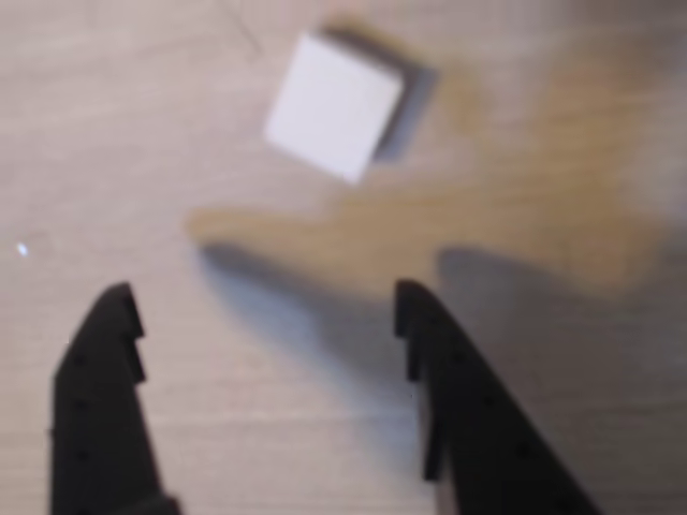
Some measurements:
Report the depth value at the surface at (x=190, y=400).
11.8 cm from the camera.
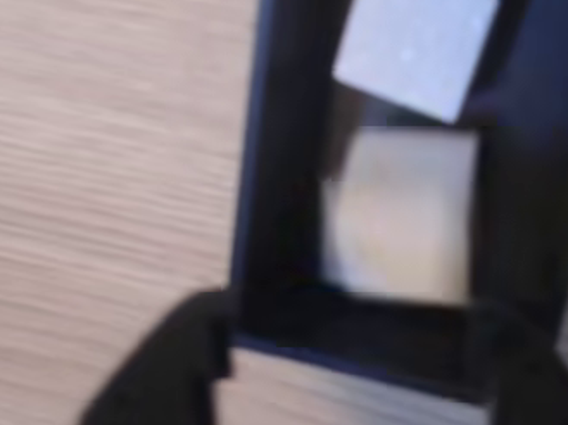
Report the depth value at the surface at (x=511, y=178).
11.7 cm from the camera.
